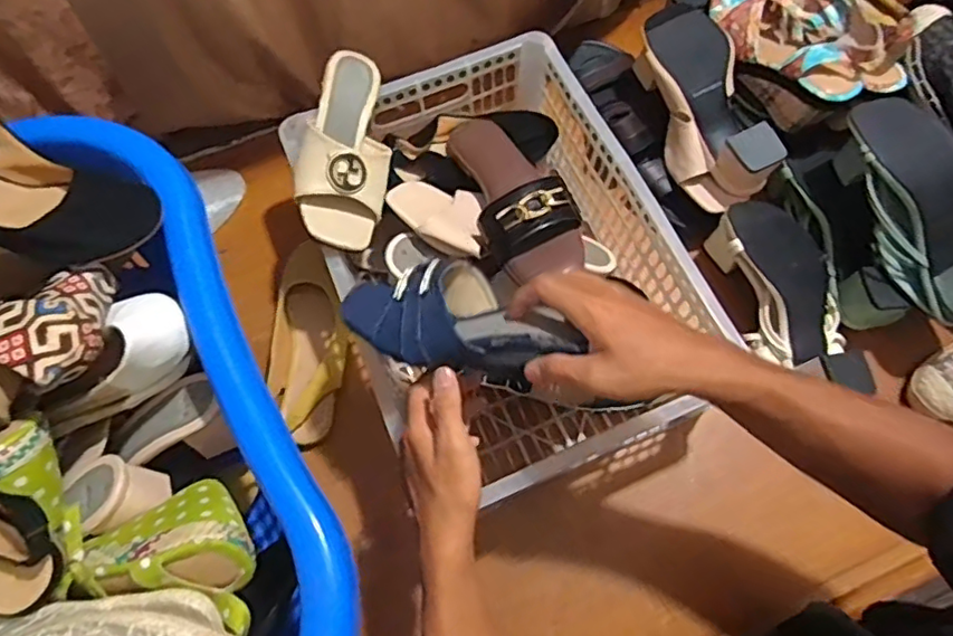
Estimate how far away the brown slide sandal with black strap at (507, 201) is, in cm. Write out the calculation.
Opposite edges: (479, 118), (540, 275)
True size ≈ 17.6 cm
Size in the image = √((540 - 479)² + (275 - 118)²) = 168 px
Focal length ≈ 620 px
Depth = focal length · true size / size in the image = 620 · 17.6 / 168 = 65.0 cm
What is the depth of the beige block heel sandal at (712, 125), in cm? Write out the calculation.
Opposite edges: (653, 15), (748, 199)
True size ≈ 23.3 cm
Size in the image = √((748 - 653)² + (199 - 15)²) = 207 px
Depth = focal length · true size / size in the image = 620 · 23.3 / 207 = 69.8 cm
